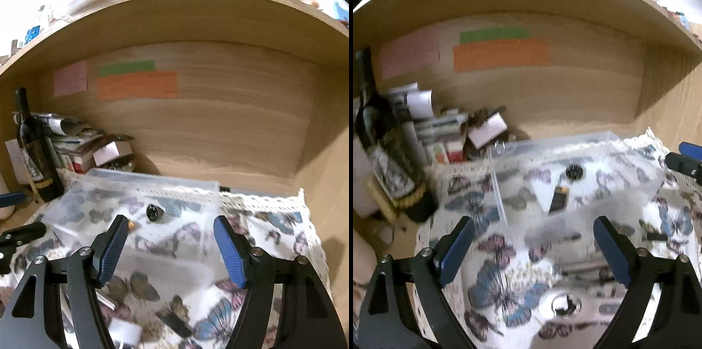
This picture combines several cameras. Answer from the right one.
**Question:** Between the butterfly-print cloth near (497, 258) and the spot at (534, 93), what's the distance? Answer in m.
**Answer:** They're about 0.33 m apart.

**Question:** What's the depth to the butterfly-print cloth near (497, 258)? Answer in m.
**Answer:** Maybe 0.19 m.

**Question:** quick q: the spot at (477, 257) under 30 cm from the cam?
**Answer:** yes

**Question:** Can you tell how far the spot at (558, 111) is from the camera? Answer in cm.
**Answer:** Around 39 cm.

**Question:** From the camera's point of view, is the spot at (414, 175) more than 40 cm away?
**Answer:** no

